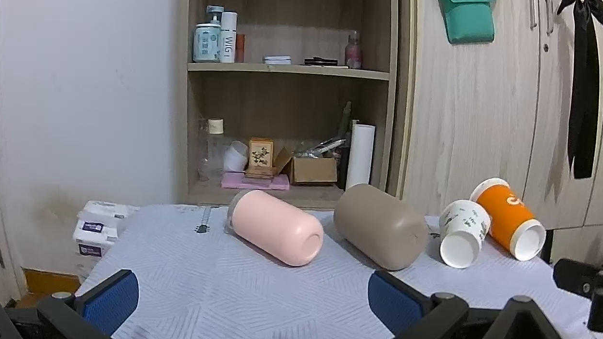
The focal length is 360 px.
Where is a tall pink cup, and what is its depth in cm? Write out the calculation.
Position in the image: (270, 223)
Edges: (262, 249), (288, 203)
Apparent size = sqrt((288 - 262)^2 + (249 - 203)^2) = 53 px
Physical size: about 5.7 cm
Depth = focal length * physical size / apparent size = 360 * 5.7 / 53 = 38.7 cm
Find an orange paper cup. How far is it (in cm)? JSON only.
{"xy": [516, 229], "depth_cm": 37.7}
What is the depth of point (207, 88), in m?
0.99
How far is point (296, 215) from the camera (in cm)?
37.5
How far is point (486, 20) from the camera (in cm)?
59.3
